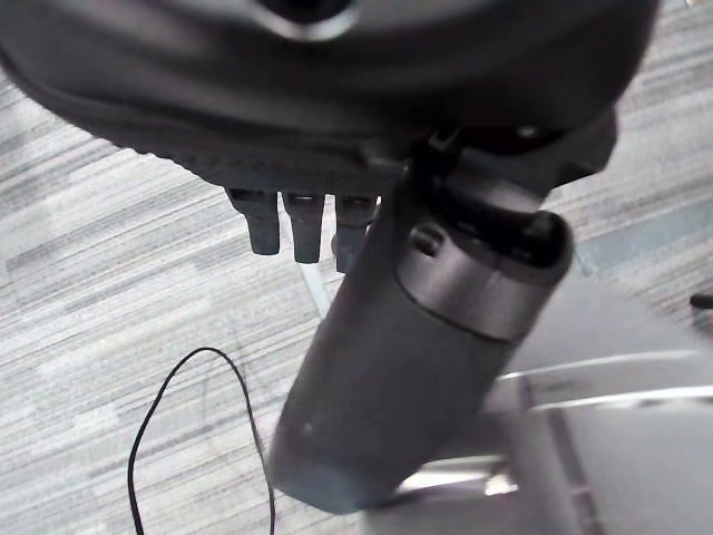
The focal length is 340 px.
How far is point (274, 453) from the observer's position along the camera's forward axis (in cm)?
11.7

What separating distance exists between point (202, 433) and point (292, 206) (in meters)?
0.609

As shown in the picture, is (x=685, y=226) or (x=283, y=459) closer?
(x=283, y=459)

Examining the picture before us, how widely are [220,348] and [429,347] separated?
1.952 ft

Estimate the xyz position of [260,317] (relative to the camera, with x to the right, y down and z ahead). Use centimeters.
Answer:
(-17.3, 7.0, 59.3)

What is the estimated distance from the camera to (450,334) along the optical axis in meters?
0.065

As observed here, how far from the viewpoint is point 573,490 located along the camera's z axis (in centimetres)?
11.1

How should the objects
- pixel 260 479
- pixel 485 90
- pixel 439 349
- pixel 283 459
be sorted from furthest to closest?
1. pixel 260 479
2. pixel 283 459
3. pixel 439 349
4. pixel 485 90

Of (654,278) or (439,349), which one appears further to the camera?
(654,278)

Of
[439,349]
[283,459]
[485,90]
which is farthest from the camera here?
[283,459]

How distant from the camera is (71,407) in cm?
59.2

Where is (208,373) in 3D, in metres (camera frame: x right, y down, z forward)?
(-0.262, 0.169, 0.590)

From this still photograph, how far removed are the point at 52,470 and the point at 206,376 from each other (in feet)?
1.063

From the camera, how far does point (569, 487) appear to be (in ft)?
0.367

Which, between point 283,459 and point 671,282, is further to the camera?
point 671,282

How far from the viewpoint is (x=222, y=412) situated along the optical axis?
1.920ft

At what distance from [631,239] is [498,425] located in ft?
2.106

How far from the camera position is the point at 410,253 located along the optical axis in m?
0.062

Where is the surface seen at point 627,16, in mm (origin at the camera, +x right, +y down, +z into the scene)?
(30, -29, 36)

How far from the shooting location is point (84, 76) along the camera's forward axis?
4.5cm

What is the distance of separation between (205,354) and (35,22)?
62.3 cm

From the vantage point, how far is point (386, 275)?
66 millimetres

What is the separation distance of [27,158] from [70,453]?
1.788ft
